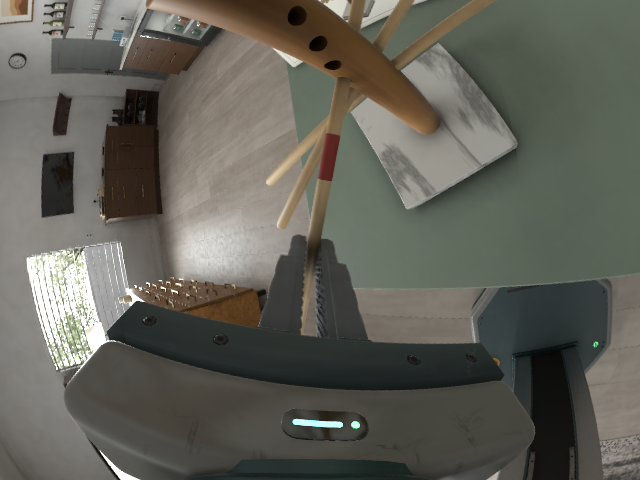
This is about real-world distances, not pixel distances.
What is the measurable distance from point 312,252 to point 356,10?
0.602 feet

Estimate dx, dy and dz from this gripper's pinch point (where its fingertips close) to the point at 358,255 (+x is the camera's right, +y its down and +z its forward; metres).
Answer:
(0.071, 0.017, 0.217)

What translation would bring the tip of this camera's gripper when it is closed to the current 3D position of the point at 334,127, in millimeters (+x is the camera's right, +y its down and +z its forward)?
(17, -83, -48)

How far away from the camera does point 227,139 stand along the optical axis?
78.91 inches

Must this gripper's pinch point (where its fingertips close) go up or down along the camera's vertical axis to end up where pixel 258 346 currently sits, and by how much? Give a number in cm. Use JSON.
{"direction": "down", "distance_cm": 2.1}

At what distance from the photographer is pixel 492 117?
0.766ft

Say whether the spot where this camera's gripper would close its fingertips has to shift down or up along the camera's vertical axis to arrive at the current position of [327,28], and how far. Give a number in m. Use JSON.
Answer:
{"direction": "up", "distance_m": 0.120}

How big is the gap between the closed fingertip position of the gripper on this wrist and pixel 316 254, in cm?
1.8

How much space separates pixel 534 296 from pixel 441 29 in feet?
2.747

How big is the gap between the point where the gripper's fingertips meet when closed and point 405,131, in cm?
21.8

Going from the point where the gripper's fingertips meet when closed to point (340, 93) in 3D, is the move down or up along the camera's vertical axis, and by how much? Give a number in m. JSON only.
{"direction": "up", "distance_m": 0.106}

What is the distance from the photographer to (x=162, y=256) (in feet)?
12.117

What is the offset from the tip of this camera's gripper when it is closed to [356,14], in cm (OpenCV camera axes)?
(3.3, -16.8, -7.6)

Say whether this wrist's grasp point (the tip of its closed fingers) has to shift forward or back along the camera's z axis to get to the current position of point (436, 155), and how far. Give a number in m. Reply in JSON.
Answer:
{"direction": "forward", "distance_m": 0.081}

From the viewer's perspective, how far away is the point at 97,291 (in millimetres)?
6238

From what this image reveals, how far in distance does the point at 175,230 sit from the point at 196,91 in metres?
1.788

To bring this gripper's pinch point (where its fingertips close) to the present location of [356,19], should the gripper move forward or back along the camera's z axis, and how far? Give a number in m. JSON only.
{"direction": "back", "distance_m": 0.074}

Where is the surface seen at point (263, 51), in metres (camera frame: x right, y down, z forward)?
(-0.437, -1.460, 1.603)

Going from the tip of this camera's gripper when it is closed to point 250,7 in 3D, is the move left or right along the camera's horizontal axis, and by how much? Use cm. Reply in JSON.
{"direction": "left", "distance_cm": 2.2}

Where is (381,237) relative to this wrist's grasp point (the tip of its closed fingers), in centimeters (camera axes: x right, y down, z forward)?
(10.3, -1.3, 18.5)
